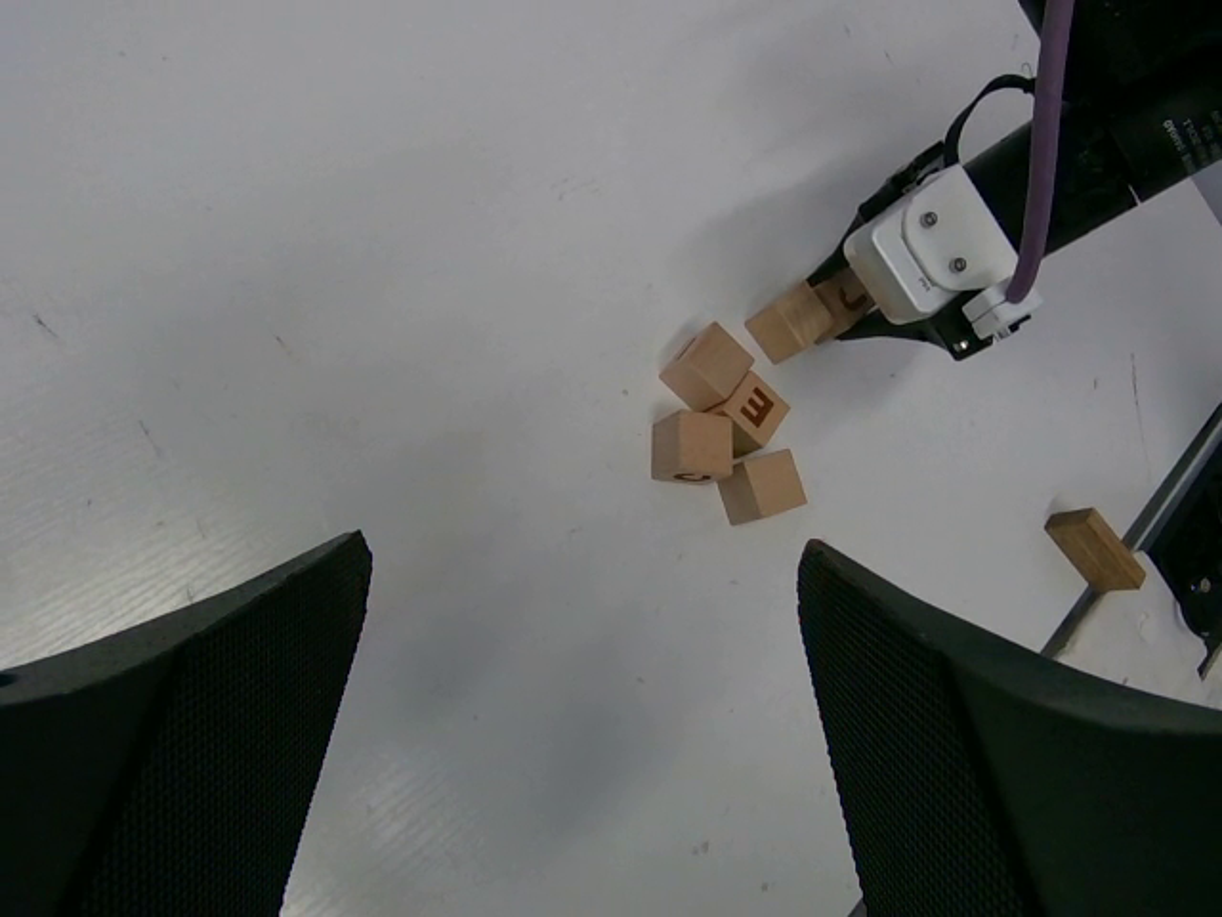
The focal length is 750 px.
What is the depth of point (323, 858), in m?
0.288
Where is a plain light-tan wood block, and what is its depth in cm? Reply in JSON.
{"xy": [760, 488], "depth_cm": 36.9}
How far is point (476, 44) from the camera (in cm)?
39.2
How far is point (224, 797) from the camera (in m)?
0.096
